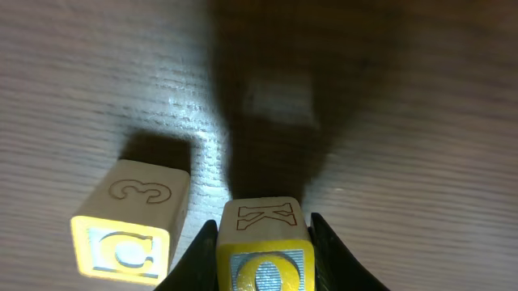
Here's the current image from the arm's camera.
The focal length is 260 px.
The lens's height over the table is 0.086 metres.
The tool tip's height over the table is 0.021 metres.
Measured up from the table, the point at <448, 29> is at 0.000 metres.
